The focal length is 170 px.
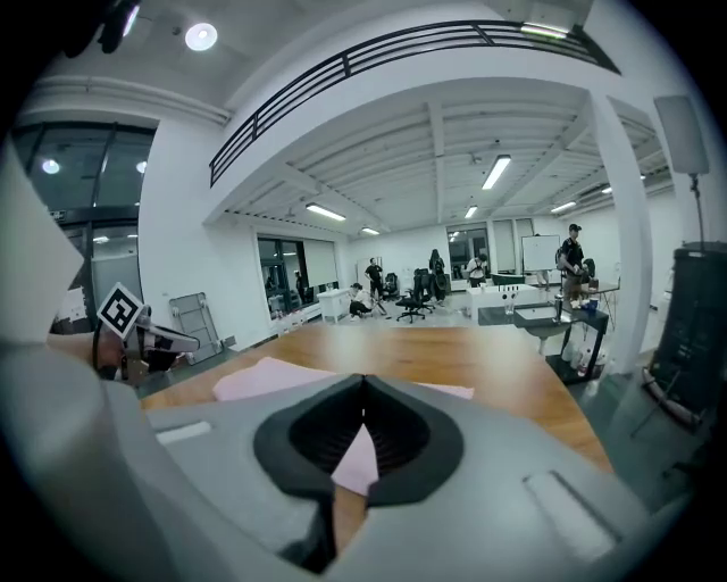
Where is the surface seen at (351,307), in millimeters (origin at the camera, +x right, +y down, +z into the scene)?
(-371, 446, 4530)

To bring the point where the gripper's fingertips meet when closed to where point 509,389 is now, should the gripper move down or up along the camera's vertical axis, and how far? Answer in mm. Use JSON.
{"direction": "down", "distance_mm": 146}

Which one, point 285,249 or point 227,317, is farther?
point 285,249

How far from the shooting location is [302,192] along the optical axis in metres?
2.822

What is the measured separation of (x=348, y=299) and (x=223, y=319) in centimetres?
330.1

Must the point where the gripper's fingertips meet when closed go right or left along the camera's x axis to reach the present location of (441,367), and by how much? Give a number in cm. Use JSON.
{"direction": "right", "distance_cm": 19.8}

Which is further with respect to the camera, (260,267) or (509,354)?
(260,267)

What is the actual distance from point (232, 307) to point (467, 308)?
5.112m

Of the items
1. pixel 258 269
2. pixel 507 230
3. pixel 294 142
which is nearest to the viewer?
pixel 294 142

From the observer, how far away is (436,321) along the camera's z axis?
3644 mm

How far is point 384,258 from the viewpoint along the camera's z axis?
5.761m

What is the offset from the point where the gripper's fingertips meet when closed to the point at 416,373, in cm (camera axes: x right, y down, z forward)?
(13.1, 14.9, 27.9)

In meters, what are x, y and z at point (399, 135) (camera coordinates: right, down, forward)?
(0.411, -1.886, 1.641)

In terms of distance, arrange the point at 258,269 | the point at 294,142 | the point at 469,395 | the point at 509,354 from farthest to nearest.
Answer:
the point at 258,269 > the point at 294,142 > the point at 509,354 > the point at 469,395

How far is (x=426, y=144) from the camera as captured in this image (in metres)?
1.817

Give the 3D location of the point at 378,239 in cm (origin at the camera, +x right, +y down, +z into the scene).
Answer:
(45.7, -176.6, 571.4)

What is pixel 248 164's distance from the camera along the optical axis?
5.176 ft

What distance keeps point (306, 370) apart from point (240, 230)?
13.142 feet

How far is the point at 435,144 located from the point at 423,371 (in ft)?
7.801

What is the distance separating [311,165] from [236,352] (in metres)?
3.222

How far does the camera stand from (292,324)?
4.141 m

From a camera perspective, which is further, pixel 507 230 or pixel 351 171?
pixel 507 230

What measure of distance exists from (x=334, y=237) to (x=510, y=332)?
6.415 metres

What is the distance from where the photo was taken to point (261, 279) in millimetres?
3591

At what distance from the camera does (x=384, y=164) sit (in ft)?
7.424

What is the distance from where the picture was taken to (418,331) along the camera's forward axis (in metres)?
0.649

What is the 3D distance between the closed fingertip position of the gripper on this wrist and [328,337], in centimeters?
64.8
